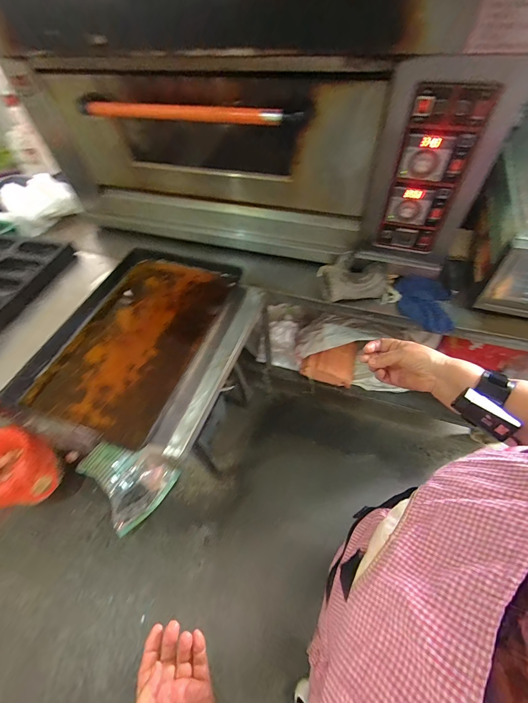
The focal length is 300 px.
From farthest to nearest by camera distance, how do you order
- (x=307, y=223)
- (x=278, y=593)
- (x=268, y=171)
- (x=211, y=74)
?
(x=278, y=593) → (x=307, y=223) → (x=268, y=171) → (x=211, y=74)

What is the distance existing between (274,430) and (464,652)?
48.76 inches

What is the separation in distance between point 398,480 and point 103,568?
120.9 centimetres

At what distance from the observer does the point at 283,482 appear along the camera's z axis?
52.01 inches

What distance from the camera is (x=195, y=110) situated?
734 mm

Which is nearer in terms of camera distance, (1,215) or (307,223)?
(307,223)

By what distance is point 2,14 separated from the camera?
0.730 metres

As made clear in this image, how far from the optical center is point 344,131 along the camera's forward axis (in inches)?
29.14

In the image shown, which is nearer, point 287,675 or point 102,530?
point 287,675

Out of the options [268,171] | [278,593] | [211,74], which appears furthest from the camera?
[278,593]

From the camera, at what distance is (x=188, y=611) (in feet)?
3.481

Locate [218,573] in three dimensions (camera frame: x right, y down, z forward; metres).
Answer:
(-0.169, 0.836, 1.137)

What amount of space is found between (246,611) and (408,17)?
1.618 metres

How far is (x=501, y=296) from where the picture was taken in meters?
0.819

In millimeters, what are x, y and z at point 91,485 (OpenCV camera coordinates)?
(-744, 578, 1305)

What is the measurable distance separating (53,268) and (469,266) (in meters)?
1.418

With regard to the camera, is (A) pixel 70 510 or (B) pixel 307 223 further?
(A) pixel 70 510

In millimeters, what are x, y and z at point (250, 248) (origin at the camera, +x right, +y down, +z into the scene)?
(-48, -364, 1069)

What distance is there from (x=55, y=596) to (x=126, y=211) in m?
1.466

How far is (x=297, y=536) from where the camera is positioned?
1.230 m

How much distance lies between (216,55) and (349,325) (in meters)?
0.902

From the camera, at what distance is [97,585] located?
3.633 ft

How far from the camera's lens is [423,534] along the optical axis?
25.0 cm
